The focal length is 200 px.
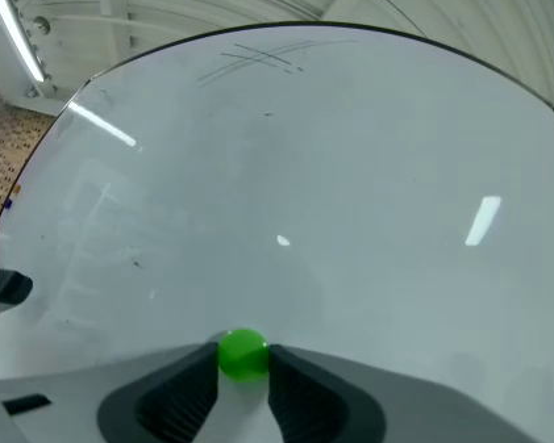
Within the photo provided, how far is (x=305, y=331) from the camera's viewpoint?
9.3 cm

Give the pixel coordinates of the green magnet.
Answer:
(245,355)

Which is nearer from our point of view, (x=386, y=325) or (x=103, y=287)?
(x=386, y=325)

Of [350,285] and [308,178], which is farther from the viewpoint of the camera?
[308,178]

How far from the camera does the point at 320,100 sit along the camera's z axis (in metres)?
0.17

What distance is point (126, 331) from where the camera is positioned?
0.325ft

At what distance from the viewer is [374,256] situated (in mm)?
106

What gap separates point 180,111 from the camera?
0.655ft

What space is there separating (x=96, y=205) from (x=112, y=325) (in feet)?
0.42

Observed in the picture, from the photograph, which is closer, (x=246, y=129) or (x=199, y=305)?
(x=199, y=305)

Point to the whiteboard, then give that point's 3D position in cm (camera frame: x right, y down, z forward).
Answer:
[353, 174], at (5.2, -3.2, 13.3)

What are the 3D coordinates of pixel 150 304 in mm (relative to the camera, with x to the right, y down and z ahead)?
(-82, 54, 107)

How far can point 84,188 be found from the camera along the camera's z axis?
17.3cm

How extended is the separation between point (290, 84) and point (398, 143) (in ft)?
0.40

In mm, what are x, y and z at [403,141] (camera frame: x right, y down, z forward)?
(98, -63, 142)

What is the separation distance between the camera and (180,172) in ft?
0.51

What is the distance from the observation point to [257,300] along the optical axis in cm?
10.3

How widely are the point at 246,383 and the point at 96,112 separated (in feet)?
1.57

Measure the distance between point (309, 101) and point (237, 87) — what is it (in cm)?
8.8
